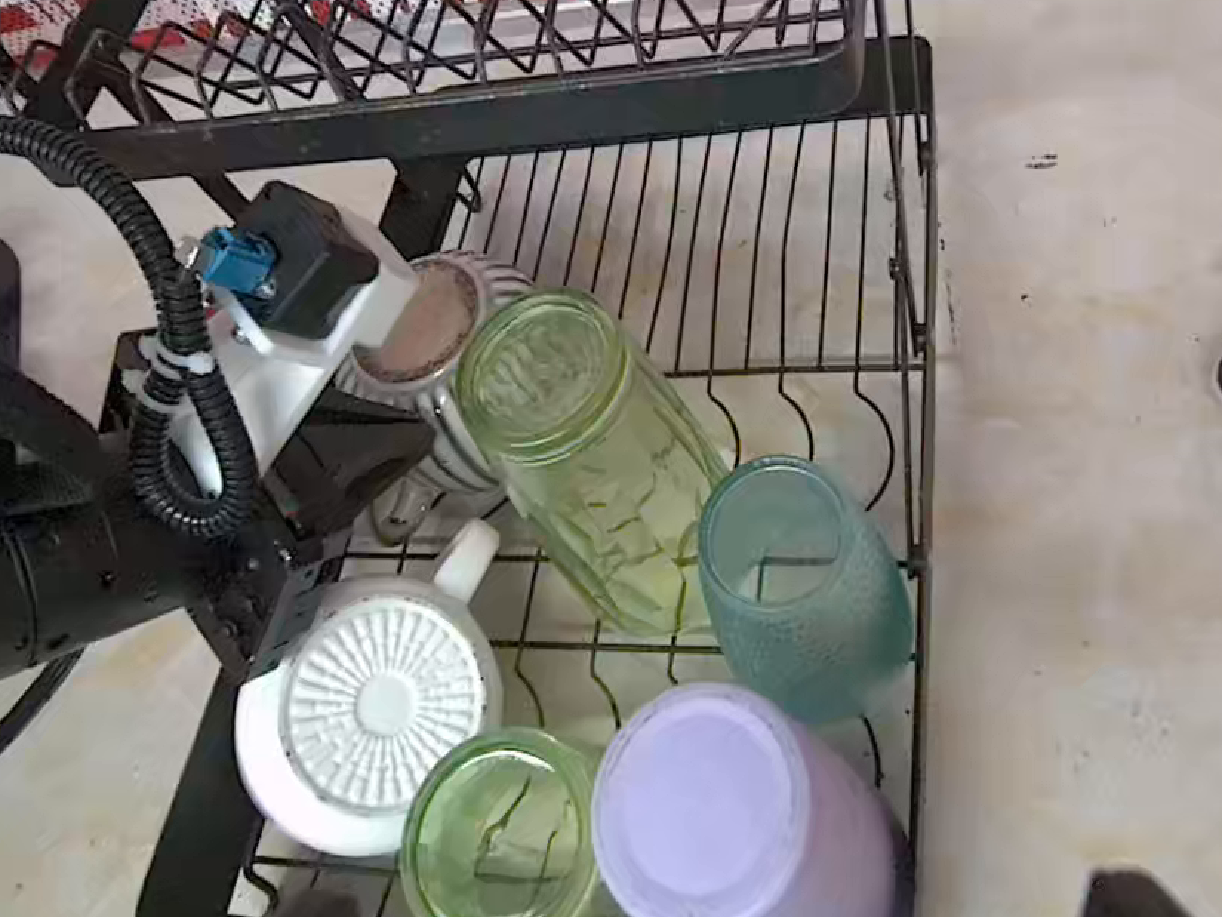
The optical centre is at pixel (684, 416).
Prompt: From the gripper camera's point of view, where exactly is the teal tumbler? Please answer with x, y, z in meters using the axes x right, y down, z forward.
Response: [0.031, 0.057, 0.321]

